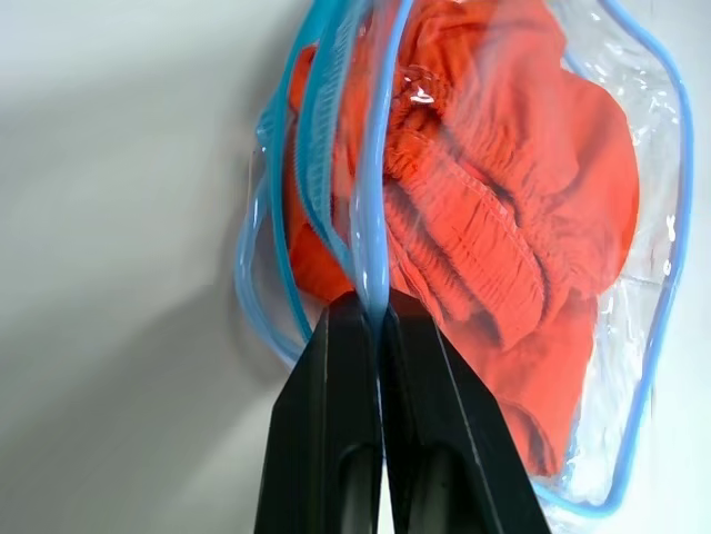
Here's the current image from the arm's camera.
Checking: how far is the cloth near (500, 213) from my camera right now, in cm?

13.6 centimeters.

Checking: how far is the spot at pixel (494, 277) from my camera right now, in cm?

13.7 centimeters.

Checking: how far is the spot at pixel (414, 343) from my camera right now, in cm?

7.2 centimeters.

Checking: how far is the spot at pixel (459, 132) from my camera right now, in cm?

13.7 centimeters.

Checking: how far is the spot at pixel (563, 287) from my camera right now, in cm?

15.8 centimeters.

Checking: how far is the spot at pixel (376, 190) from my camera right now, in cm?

9.5 centimeters.

